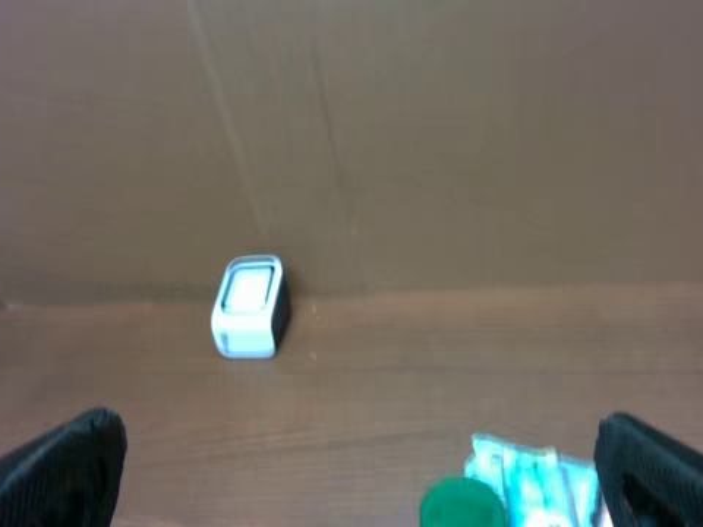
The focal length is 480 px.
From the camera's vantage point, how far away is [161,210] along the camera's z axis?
749mm

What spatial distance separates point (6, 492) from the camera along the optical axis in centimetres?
6.7

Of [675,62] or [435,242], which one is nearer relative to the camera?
[675,62]

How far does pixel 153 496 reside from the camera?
0.524 metres

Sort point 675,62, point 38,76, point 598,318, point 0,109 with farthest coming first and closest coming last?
1. point 0,109
2. point 38,76
3. point 598,318
4. point 675,62

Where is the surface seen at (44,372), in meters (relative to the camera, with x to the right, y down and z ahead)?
(-0.473, 0.168, 0.748)

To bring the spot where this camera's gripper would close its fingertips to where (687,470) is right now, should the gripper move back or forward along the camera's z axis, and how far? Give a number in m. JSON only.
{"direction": "back", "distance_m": 0.028}

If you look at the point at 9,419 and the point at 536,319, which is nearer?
the point at 536,319

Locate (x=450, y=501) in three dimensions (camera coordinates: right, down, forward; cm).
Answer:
(7.8, 18.6, 36.8)

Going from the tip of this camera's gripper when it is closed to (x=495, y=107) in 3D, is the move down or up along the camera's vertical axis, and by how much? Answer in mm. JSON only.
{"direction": "up", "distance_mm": 220}

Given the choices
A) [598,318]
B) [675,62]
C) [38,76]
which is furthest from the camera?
[38,76]

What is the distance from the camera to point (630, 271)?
639 millimetres

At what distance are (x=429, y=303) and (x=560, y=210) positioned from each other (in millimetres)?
223

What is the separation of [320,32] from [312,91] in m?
0.069

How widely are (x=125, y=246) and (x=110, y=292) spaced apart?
0.395ft

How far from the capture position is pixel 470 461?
47.2 centimetres

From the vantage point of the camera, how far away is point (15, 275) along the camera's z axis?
91.2 cm

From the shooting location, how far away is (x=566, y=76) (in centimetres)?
52.2

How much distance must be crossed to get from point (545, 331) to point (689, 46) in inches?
14.07

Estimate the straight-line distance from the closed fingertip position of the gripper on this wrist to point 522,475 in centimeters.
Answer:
37.0

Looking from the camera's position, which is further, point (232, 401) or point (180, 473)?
point (232, 401)

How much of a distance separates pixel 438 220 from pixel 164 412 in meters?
0.445

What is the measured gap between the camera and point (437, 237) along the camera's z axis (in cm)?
67.2

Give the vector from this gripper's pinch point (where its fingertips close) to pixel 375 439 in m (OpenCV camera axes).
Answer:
(0.024, 0.161, 0.430)

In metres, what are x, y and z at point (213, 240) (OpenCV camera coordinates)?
(-0.218, -0.036, 0.761)

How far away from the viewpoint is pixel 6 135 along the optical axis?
0.730 m

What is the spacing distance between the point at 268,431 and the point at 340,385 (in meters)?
0.102
